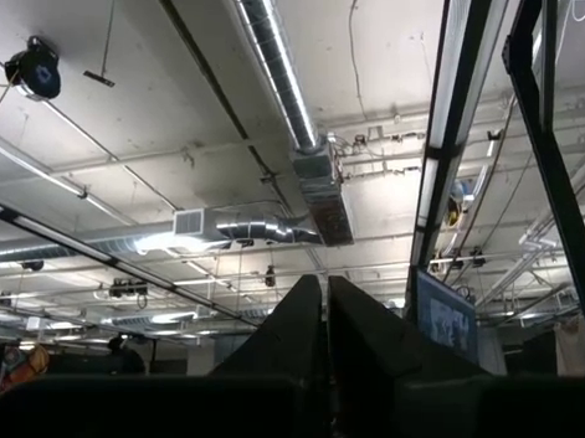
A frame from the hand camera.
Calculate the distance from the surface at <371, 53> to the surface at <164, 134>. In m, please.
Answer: 1.06 m
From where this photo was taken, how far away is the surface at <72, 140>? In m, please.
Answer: 2.02 m
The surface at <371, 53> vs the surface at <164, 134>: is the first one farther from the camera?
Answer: No
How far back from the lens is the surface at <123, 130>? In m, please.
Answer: 1.96 m
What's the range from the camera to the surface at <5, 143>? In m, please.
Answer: 2.01 m
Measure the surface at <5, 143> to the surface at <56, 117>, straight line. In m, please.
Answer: 0.40 m
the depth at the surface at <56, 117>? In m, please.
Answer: 1.85 m
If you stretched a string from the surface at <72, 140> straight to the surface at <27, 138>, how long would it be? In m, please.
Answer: 0.21 m
